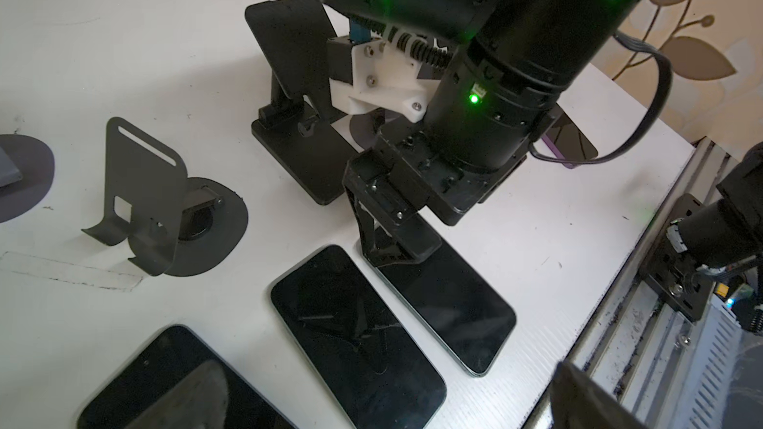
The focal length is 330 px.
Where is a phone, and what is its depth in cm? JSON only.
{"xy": [385, 385], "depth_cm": 24.2}
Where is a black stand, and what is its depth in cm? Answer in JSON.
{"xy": [175, 233], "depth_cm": 21.2}
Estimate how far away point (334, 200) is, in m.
0.320
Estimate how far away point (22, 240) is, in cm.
23.6
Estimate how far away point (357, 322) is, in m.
0.259
